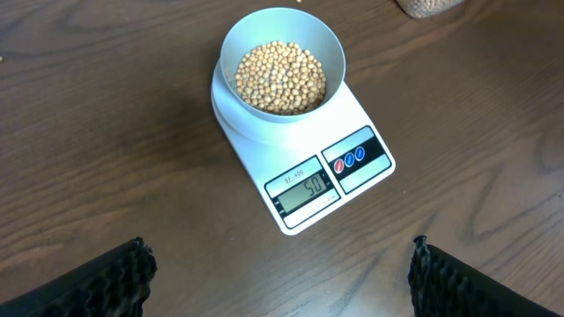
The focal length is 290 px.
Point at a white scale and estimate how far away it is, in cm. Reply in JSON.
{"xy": [315, 158], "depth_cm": 31.2}
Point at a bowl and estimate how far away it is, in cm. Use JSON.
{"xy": [285, 25], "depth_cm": 30.0}
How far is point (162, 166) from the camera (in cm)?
31.5
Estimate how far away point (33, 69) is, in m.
0.33
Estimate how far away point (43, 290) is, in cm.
6.2
